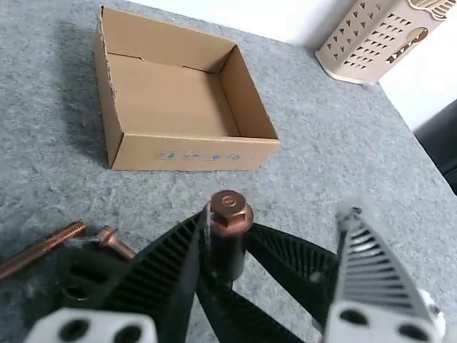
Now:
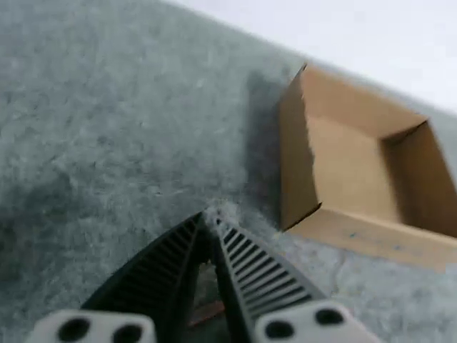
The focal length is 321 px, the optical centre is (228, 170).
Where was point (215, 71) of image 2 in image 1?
[12, 28]
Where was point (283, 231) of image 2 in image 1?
[110, 169]
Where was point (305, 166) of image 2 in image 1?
[111, 103]
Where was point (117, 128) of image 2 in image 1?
out of view
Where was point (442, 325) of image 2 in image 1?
[268, 210]
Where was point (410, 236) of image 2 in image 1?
[218, 144]
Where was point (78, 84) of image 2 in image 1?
out of view
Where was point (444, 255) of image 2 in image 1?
[255, 154]
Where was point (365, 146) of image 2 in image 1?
[190, 79]
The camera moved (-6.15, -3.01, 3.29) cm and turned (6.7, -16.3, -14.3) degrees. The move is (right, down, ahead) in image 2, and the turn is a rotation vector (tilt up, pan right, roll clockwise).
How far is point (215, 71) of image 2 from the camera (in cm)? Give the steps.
In image 1: (12, 28)
Lens distortion: small
With the camera's turn undone = (12, 28) rotated by (-6.7, 16.3, 14.3) degrees = (161, 54)
Shift in x = 161 − 215 = -54 px
Pixels from centre = 161 − 228 = -67 px
Depth = (focal length × move right − pixels from centre × move ahead) / shift = (321 × (-6.15) − (-67) × 3.29) / (-54) = (-1974.15 − (-220.43)) / (-54) = -1753.72 / (-54) = 32.5 cm
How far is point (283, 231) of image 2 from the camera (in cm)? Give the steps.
In image 1: (110, 169)
Lens distortion: small
With the camera's turn undone = (110, 169) rotated by (-6.7, 16.3, 14.3) degrees = (204, 189)
Shift in x = 204 − 283 = -79 px
Pixels from centre = 204 − 228 = -24 px
Depth = (focal length × move right − pixels from centre × move ahead) / shift = (321 × (-6.15) − (-24) × 3.29) / (-79) = (-1974.15 − (-78.96)) / (-79) = -1895.19 / (-79) = 24.0 cm
